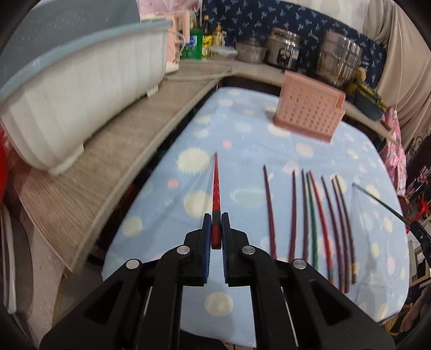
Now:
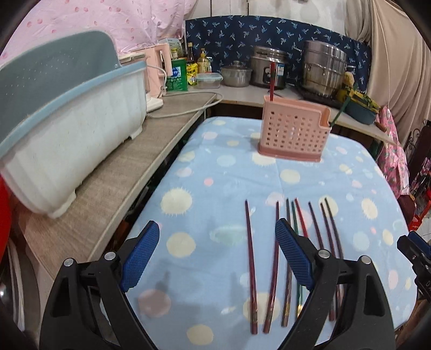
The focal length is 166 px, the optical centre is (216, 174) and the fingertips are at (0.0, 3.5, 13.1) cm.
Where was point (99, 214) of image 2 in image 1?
[112, 166]
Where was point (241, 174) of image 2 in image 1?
[259, 141]
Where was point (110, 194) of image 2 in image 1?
[124, 146]
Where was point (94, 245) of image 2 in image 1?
[104, 200]
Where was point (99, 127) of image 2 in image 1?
[120, 76]
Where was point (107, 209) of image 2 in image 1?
[121, 162]
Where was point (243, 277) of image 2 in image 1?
[263, 240]
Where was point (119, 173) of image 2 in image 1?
[135, 127]
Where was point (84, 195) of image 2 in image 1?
[94, 148]
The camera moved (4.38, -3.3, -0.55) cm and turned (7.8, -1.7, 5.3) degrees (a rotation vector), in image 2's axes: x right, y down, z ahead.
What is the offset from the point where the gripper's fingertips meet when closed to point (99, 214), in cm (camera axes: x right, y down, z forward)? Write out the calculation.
Same point in image 1: (112, 166)
Lens distortion: too large to triangulate
Estimated depth ≈ 20.8 cm
Right of the camera ≈ -18.3 cm
Down from the camera ≈ 6.3 cm
From the fingertips = (right, down, depth) − fingertips = (-18.3, 6.3, 20.8) − (0.0, 3.5, 13.1) = (-18.3, 2.8, 7.7) cm
Between the fingers? no
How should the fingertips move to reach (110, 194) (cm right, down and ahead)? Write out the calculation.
Same point in image 1: (124, 146)
Lens distortion: too large to triangulate
Estimated depth ≈ 23.9 cm
Right of the camera ≈ -18.0 cm
Down from the camera ≈ 3.4 cm
From the fingertips = (right, down, depth) − fingertips = (-18.0, 3.4, 23.9) − (0.0, 3.5, 13.1) = (-18.0, -0.1, 10.8) cm
Between the fingers? no
